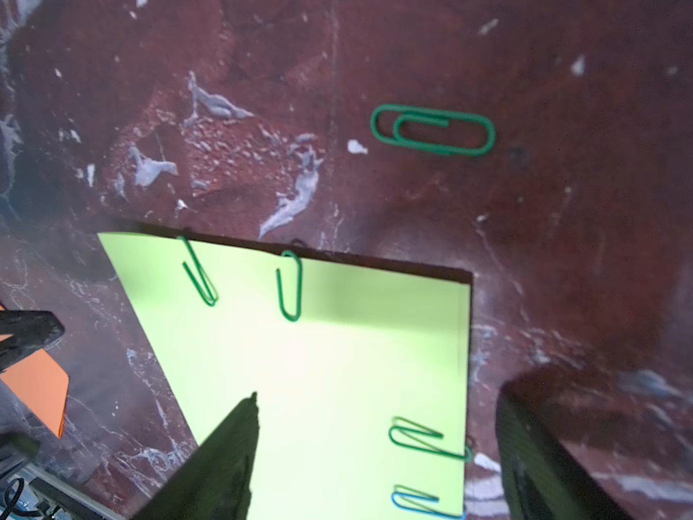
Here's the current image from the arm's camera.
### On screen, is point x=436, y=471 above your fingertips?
no

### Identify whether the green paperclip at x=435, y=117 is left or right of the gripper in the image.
right

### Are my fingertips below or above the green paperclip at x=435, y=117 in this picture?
below

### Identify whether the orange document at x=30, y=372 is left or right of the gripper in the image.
left

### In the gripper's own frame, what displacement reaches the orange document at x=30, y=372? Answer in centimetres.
left by 29.6 centimetres; down by 14.3 centimetres; forward by 13.6 centimetres

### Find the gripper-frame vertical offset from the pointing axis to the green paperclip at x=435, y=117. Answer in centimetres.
up by 7.5 centimetres

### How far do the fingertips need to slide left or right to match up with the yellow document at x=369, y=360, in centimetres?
left by 0.3 centimetres

